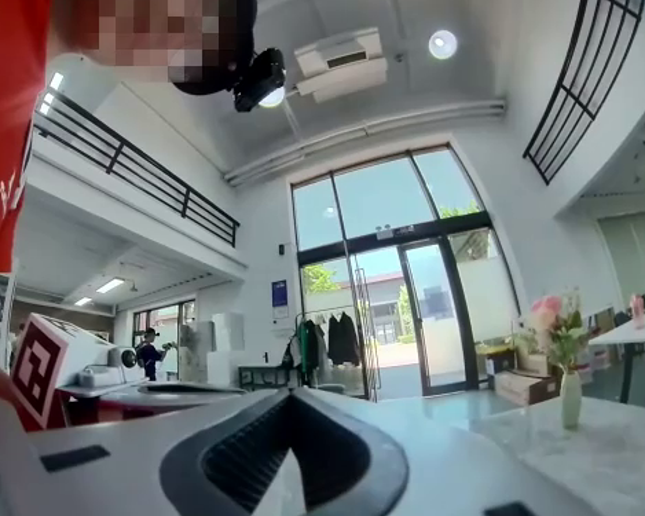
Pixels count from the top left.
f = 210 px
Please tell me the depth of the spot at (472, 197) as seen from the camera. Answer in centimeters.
352.6 cm.

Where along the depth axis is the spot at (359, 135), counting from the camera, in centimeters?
389.8 cm.

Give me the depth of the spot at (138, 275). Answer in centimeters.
327.8 cm.

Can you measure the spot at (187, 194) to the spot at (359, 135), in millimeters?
3368 mm.

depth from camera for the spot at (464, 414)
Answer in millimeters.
1699 mm.

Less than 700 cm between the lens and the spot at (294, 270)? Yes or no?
Yes.

